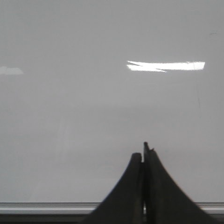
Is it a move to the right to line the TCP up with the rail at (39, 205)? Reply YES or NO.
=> NO.
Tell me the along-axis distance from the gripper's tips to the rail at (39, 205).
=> About 18.2 cm, forward only.
